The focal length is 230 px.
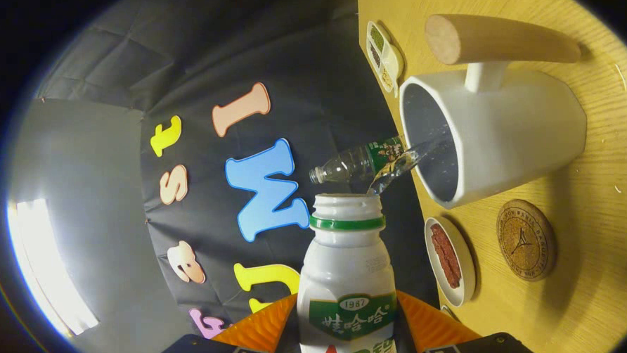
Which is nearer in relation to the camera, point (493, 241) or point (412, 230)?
point (493, 241)

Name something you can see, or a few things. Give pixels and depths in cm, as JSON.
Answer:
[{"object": "bottle", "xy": [347, 306], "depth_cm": 8.6}, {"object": "cup", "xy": [498, 133], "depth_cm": 6.6}]

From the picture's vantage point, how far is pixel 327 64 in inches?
33.15

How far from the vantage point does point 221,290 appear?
34.38 inches

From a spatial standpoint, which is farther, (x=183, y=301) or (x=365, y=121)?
(x=183, y=301)

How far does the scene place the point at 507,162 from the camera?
0.069m

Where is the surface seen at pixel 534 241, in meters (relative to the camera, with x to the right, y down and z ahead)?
(0.161, 0.050, 0.104)

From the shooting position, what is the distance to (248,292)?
0.830 metres

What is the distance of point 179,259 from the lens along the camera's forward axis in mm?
970

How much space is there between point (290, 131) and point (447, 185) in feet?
2.599

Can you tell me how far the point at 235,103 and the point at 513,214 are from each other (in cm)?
103.8

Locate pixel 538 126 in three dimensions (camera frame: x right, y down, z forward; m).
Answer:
(0.095, -0.031, 0.062)

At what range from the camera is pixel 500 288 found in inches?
6.52

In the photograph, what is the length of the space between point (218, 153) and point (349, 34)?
82.1 cm

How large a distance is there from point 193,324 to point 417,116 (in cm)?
148.8

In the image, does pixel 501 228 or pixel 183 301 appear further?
pixel 183 301

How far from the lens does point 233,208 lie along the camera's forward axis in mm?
888

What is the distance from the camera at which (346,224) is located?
0.097 m
